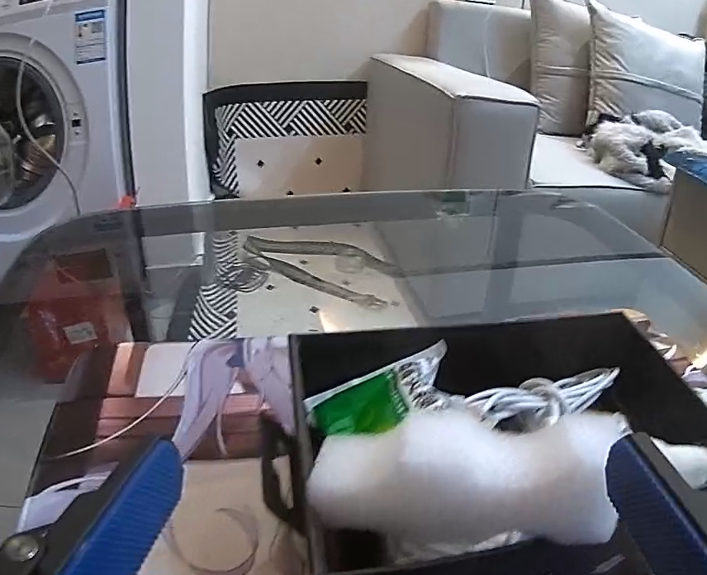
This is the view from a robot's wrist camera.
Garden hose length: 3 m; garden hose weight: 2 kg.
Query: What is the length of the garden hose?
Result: 3 m
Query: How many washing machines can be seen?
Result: One
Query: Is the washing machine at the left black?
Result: No, the washing machine is white.
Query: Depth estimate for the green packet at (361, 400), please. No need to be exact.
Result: ~0.21 m
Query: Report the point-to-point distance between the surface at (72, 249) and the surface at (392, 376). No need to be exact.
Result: ~0.40 m
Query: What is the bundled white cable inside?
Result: The black box
